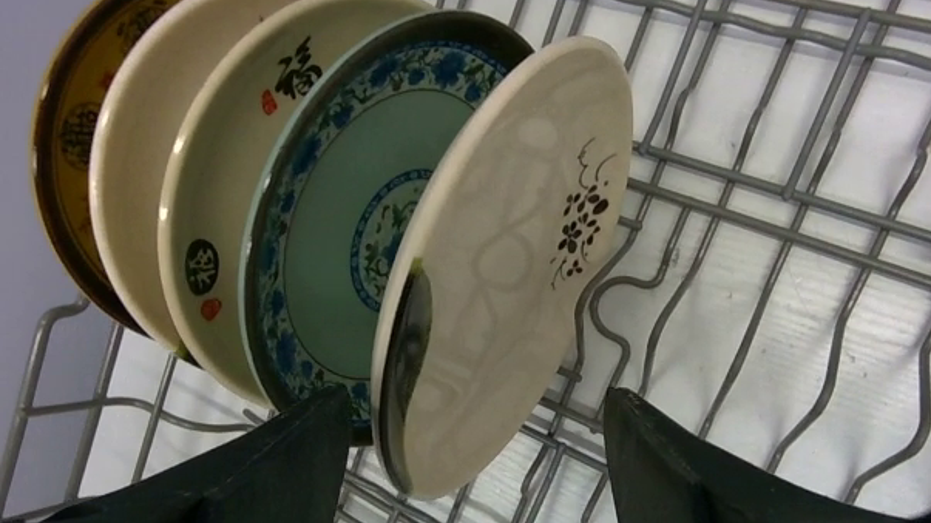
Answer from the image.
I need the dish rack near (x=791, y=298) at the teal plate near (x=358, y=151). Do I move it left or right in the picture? left
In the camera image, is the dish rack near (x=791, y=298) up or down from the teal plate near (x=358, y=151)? down
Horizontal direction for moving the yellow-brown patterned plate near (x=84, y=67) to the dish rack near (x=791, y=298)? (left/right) right
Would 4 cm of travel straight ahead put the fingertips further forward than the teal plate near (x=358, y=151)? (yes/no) No.
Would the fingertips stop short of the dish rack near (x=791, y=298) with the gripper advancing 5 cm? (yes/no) Yes.
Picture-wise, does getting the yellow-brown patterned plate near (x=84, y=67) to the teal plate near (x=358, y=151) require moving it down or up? down
